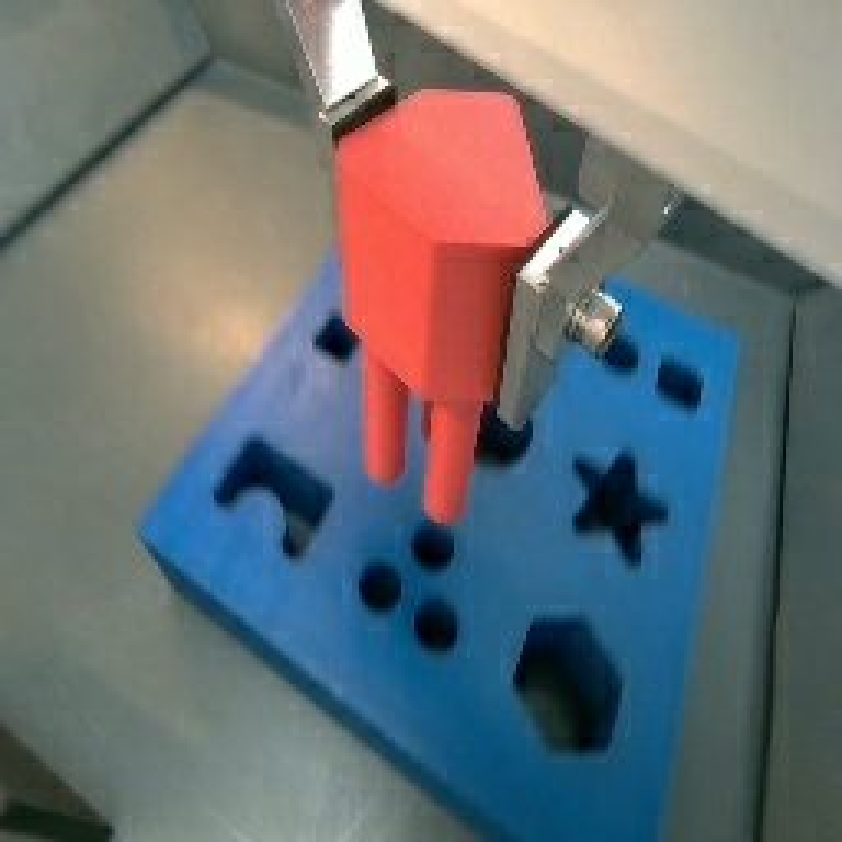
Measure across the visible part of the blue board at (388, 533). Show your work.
Actual span ~ 24.0 cm
Edge pixels: (160, 497), (702, 584)
Span in pixels = sqrt((702 - 160)**2 + (584 - 497)**2) = 549 px
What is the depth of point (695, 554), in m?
0.225
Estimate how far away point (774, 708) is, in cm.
23.6
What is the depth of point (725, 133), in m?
0.066
